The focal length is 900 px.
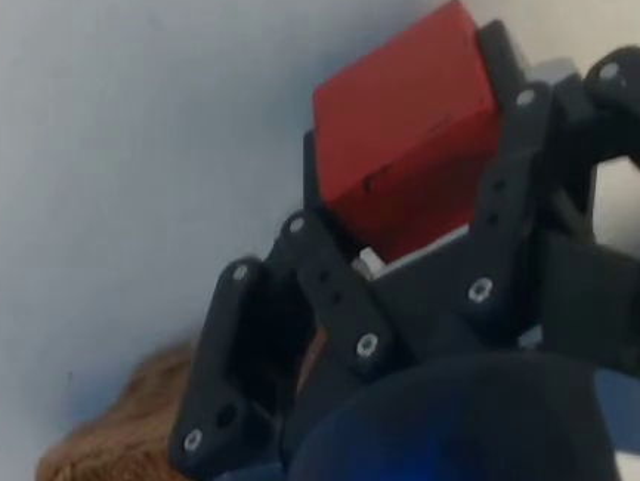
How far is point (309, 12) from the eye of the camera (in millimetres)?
294

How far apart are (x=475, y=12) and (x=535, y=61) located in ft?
0.098

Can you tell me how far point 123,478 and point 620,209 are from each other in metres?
0.254

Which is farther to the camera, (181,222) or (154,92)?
(181,222)

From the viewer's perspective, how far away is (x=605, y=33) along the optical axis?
0.302 meters

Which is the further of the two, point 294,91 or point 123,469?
point 123,469

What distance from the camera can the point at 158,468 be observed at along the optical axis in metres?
0.449

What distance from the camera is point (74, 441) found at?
36.6cm

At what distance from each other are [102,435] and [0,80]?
14.4 cm

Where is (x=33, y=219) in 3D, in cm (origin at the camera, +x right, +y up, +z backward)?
(-11.4, 0.8, -35.8)

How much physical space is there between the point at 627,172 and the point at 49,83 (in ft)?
0.710

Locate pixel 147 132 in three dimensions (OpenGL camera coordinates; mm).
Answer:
(-63, 39, -328)

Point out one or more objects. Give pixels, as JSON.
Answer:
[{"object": "cube", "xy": [405, 132]}]

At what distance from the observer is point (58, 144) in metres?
0.331

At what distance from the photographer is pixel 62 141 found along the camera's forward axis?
1.083ft

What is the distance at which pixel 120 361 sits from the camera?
42.5 cm

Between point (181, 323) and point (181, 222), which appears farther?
point (181, 323)

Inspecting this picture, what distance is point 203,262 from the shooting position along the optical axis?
37.7 cm
